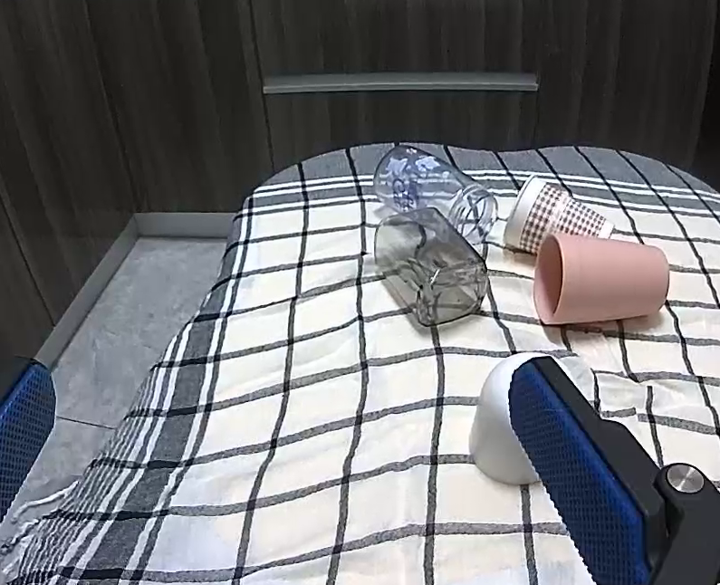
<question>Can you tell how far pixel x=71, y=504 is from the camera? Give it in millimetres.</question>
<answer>308 mm</answer>
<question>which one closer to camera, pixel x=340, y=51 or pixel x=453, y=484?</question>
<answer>Pixel x=453, y=484</answer>
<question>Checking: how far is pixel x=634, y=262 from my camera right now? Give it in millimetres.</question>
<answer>415 mm</answer>
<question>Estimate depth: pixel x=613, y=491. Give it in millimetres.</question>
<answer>78 mm</answer>
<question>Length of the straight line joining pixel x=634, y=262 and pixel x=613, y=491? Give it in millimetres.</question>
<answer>387 mm</answer>
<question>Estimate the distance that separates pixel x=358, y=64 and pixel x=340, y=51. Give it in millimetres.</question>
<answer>47 mm</answer>
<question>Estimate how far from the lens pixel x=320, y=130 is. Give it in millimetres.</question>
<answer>1170 mm</answer>
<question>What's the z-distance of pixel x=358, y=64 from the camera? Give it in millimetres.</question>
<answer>1070 mm</answer>
